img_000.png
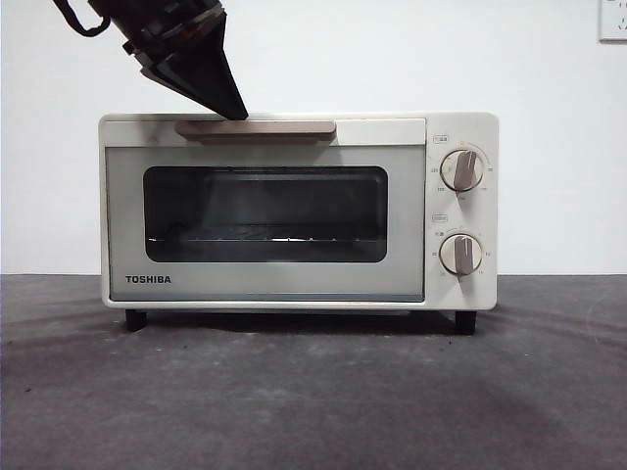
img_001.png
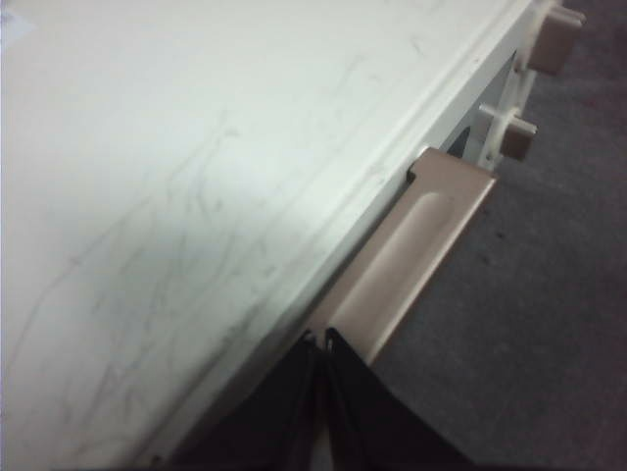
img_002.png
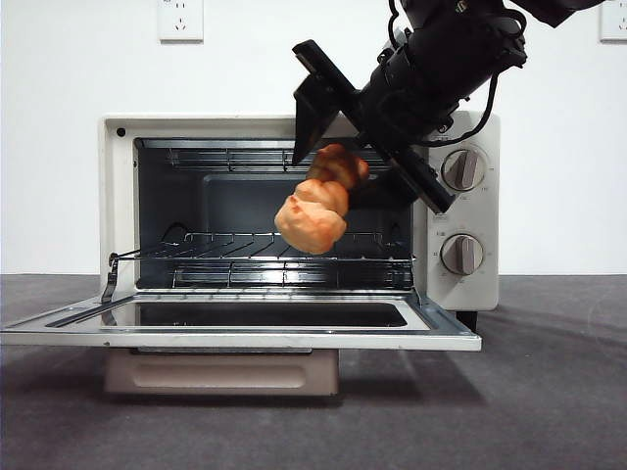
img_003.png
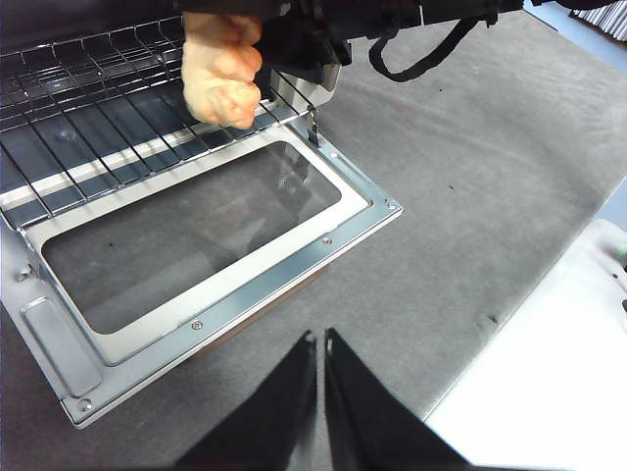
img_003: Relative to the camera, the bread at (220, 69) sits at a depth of 28 cm.
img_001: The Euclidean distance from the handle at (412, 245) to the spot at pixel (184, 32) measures 13 cm.
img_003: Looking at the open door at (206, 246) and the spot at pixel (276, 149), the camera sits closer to the open door at (206, 246).
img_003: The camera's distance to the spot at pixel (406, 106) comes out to 58 cm.
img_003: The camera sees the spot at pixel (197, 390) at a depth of 31 cm.
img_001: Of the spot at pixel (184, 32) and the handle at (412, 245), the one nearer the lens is the handle at (412, 245).
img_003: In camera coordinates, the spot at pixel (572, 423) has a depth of 36 cm.
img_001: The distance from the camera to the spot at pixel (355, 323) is 12 cm.
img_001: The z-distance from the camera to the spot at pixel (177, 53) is 18 cm.
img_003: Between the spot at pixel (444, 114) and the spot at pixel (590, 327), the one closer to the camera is the spot at pixel (590, 327).
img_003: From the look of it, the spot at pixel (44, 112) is 39 cm from the camera.
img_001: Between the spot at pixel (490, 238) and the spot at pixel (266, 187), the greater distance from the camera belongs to the spot at pixel (490, 238).
